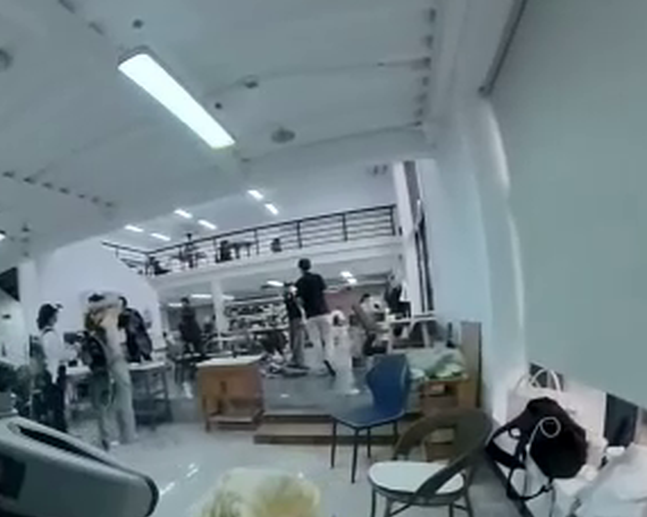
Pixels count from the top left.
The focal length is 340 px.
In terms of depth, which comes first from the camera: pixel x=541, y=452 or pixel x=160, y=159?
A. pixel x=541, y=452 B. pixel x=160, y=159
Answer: A
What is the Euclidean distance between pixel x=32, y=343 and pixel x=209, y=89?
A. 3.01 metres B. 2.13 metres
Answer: A
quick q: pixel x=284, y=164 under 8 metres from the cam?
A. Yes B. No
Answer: A
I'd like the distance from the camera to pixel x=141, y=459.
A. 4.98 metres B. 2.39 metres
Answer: B
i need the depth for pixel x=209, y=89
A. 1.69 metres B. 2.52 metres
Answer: B
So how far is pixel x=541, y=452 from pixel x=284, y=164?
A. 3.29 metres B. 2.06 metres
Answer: A
